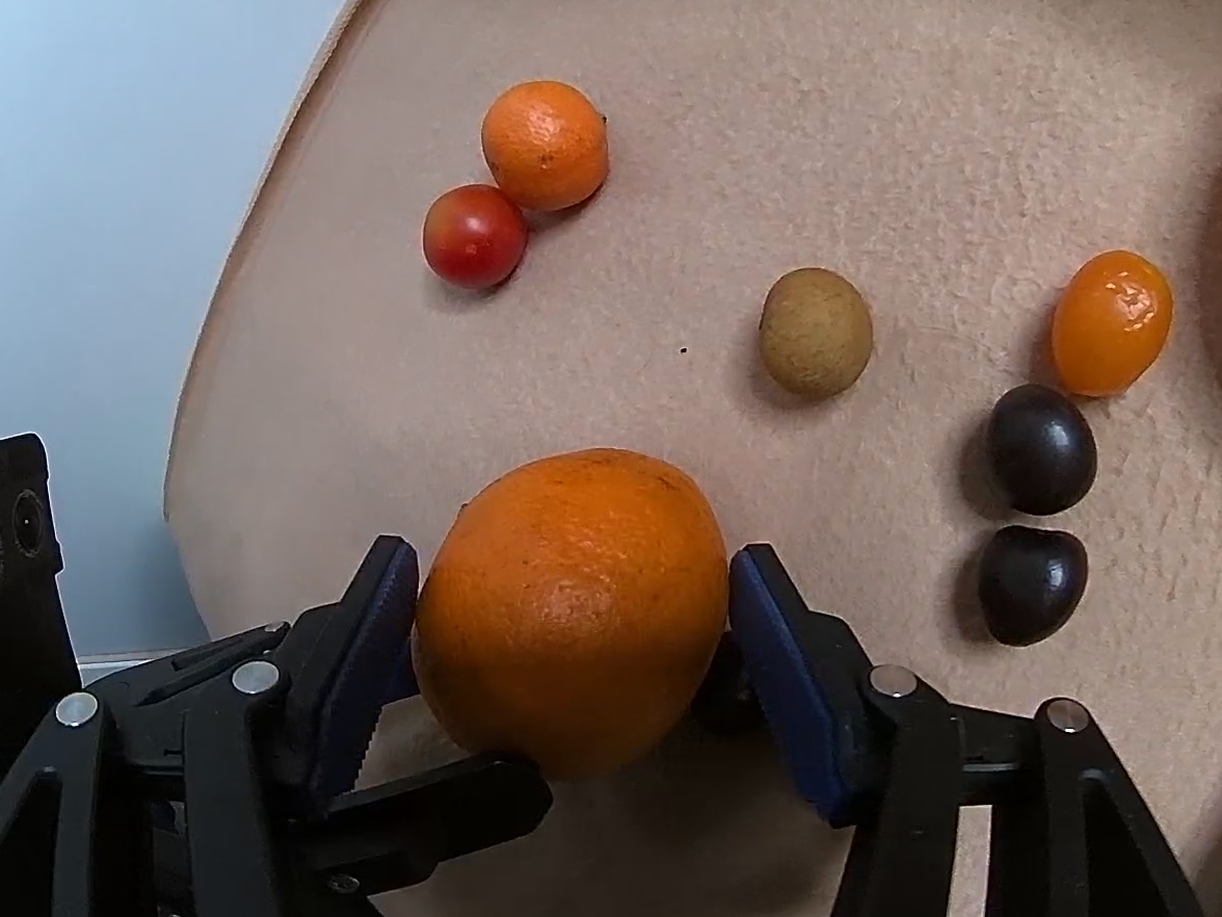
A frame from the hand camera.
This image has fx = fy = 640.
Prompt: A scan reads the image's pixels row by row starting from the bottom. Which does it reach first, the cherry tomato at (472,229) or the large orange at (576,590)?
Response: the large orange

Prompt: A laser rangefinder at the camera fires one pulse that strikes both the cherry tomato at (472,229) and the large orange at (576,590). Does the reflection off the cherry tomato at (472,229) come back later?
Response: yes

